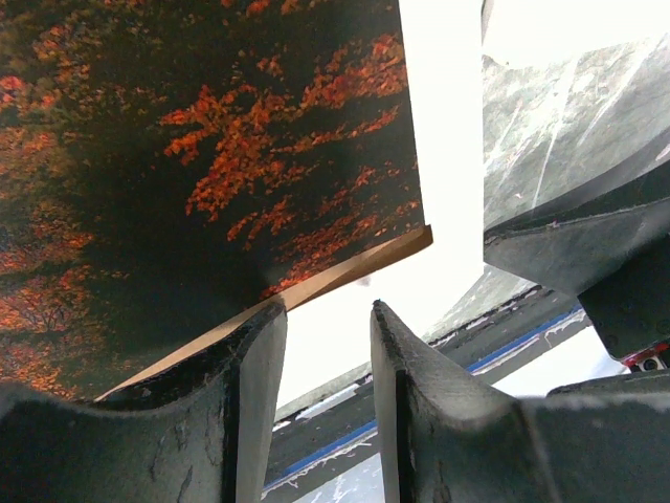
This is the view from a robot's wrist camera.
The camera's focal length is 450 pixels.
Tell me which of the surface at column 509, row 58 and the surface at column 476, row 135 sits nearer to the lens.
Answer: surface at column 509, row 58
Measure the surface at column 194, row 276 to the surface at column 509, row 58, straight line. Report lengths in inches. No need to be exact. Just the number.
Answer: 4
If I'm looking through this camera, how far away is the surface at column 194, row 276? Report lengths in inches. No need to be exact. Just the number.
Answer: 5
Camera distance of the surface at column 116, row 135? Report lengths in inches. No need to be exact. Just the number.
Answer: 3
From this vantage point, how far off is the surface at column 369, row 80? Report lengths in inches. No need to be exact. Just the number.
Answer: 4
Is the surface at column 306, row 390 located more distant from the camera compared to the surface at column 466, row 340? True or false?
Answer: false
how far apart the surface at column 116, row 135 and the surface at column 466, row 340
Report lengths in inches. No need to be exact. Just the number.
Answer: 9
